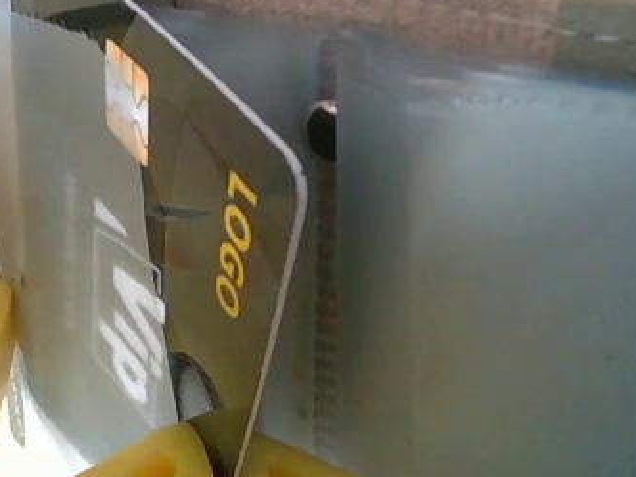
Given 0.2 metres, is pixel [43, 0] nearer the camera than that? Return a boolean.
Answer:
true
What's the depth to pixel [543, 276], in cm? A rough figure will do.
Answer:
7
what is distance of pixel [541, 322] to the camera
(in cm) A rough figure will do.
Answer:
7
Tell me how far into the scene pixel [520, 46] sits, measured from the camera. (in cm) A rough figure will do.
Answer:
7
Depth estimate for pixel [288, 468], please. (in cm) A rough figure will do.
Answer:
8
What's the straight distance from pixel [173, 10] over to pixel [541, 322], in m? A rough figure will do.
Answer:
0.06
